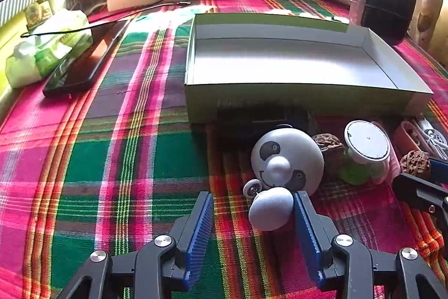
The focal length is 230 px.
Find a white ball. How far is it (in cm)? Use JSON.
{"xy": [272, 207], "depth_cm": 10.6}
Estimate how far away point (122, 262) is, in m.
0.064
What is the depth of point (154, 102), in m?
0.175
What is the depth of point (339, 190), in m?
0.140
